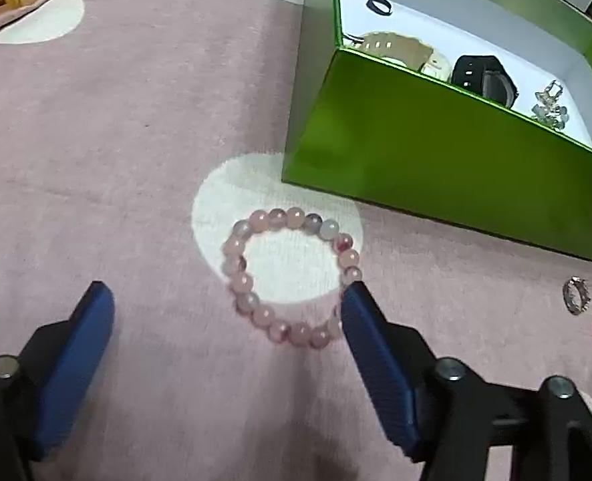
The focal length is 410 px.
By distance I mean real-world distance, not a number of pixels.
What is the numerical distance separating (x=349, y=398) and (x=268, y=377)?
31 mm

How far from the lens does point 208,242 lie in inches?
6.00

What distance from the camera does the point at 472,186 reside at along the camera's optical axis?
0.537ft

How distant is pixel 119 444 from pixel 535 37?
0.398 meters

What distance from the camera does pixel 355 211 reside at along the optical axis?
0.179 metres

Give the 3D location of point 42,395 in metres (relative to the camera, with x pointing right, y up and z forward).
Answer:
(-0.047, -0.033, 0.065)

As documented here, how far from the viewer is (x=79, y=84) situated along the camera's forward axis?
16.6cm

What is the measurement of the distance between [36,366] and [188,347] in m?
0.065

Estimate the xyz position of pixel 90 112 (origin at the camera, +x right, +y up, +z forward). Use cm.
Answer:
(-9.2, 5.6, 16.1)

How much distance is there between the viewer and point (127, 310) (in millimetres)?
132

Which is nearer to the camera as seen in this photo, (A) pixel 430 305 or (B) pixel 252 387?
(B) pixel 252 387

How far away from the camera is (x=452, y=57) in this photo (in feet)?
0.872

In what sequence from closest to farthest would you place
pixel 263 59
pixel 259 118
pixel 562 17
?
pixel 259 118 → pixel 263 59 → pixel 562 17

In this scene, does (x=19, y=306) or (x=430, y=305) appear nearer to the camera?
(x=19, y=306)

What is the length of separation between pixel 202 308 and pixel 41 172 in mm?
86

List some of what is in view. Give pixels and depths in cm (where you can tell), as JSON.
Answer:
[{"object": "pale pink bead bracelet", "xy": [292, 270]}, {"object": "green box", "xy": [460, 151], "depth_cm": 14.6}]

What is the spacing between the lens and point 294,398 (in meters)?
0.136

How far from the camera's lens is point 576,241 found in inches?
7.73
